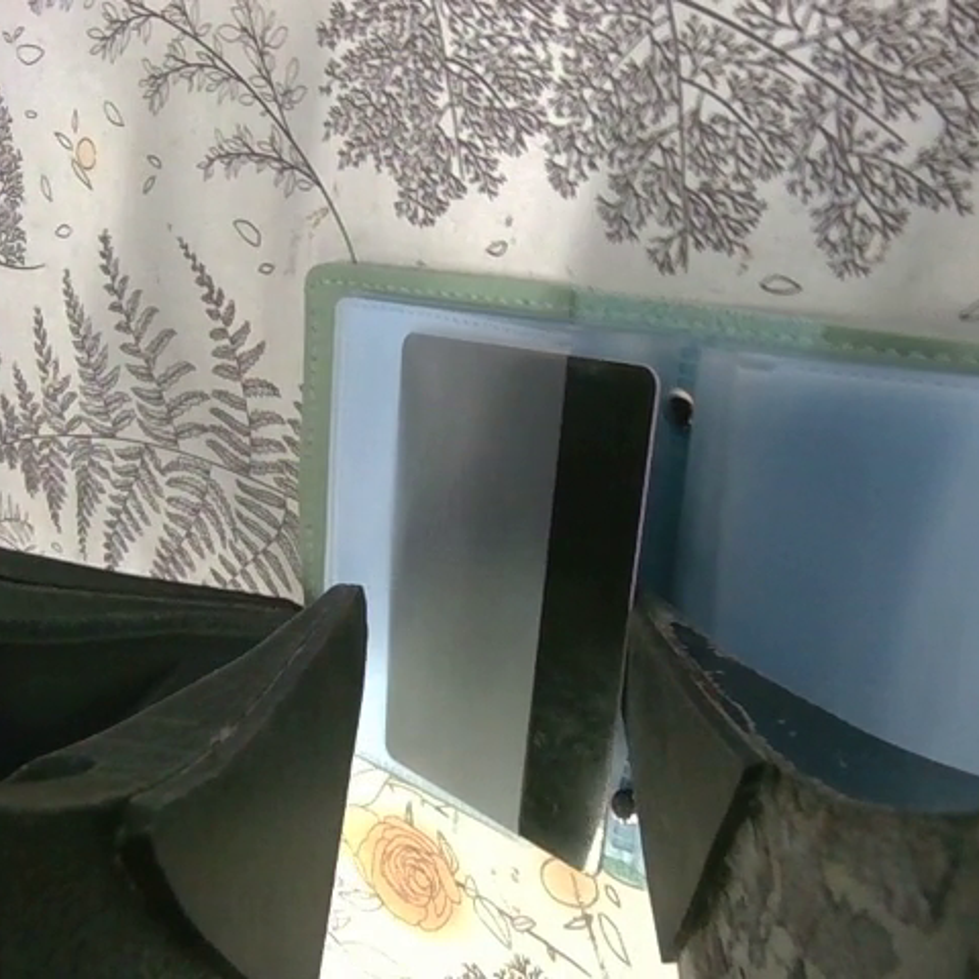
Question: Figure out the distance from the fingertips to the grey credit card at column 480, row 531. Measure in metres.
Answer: 0.014 m

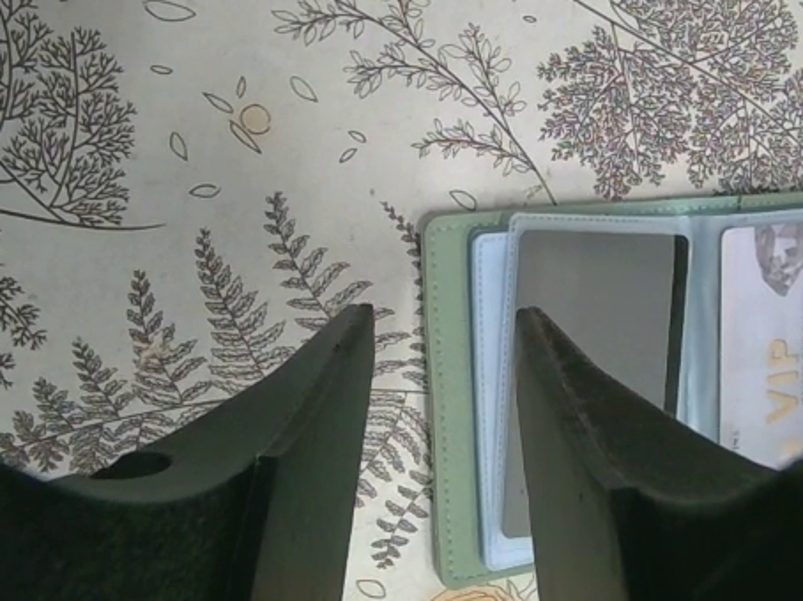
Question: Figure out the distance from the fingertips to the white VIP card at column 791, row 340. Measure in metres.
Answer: 0.139 m

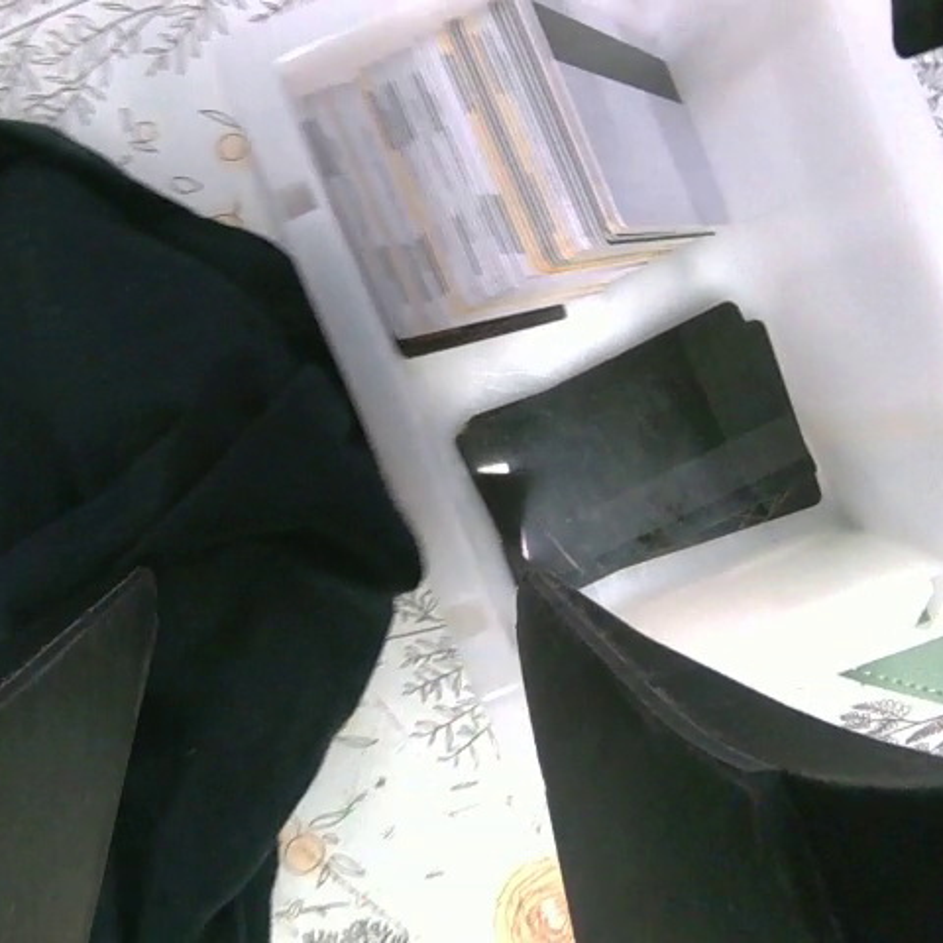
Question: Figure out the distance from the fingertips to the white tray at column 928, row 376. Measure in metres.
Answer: 0.134 m

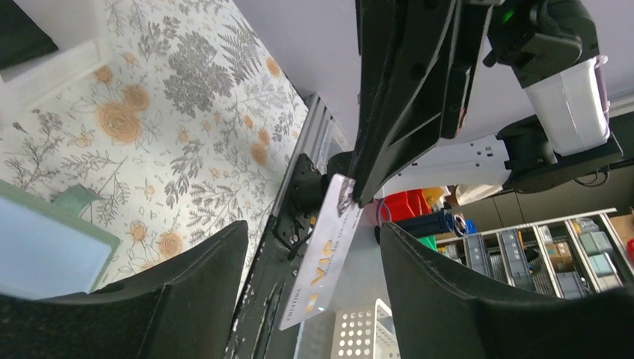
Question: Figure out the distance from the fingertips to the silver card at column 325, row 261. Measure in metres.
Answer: 0.043 m

